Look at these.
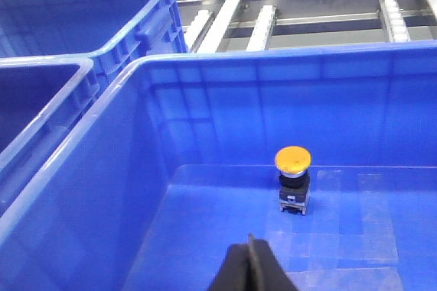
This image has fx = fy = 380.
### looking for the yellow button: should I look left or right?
right

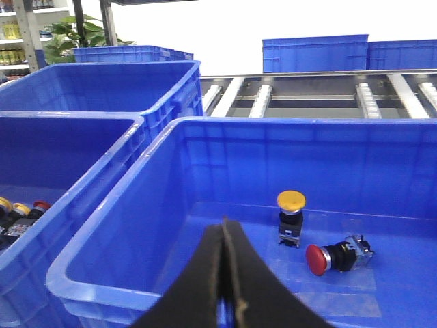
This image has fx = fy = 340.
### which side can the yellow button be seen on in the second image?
right

